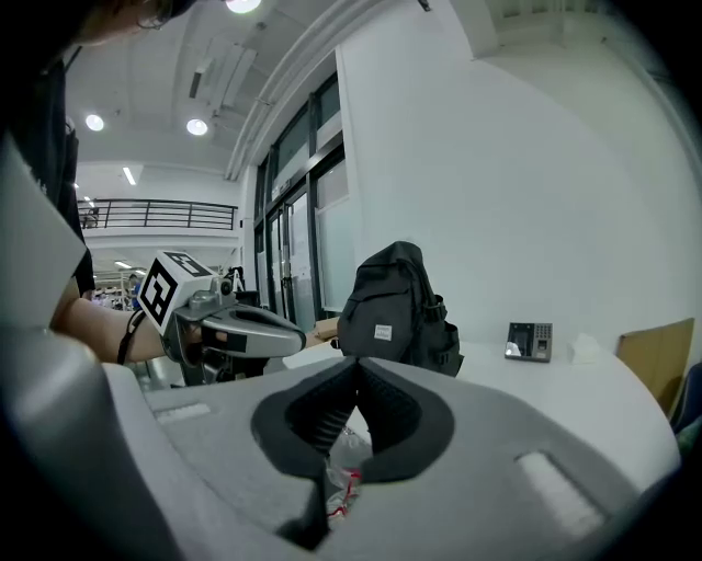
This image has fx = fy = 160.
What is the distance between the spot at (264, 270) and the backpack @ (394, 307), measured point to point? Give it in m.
3.43
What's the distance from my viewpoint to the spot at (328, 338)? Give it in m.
0.97
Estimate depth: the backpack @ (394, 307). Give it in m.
0.37
